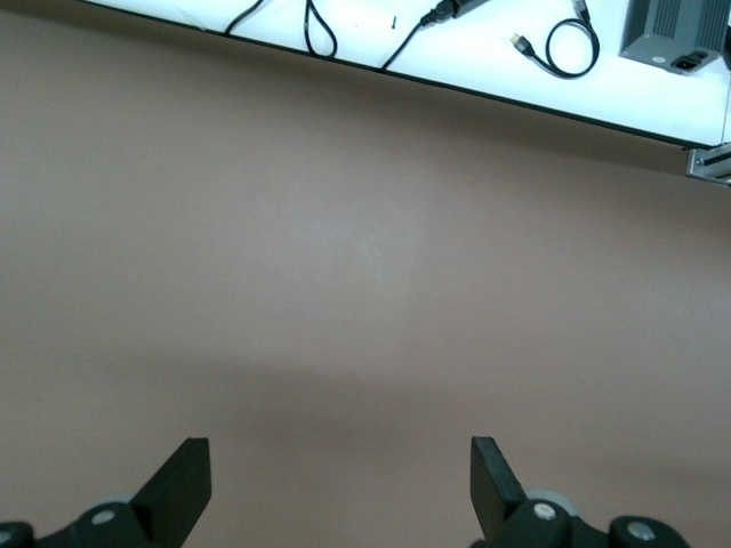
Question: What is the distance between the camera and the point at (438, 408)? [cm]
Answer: 61.5 centimeters or so.

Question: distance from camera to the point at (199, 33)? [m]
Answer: About 0.602 meters from the camera.

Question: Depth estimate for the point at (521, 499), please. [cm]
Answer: The depth is 11.3 centimeters.

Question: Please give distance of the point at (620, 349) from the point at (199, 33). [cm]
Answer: It comes to 74.8 centimeters.

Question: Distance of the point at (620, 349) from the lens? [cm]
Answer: It's about 64.6 centimeters away.

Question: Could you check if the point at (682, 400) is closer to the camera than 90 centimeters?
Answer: yes

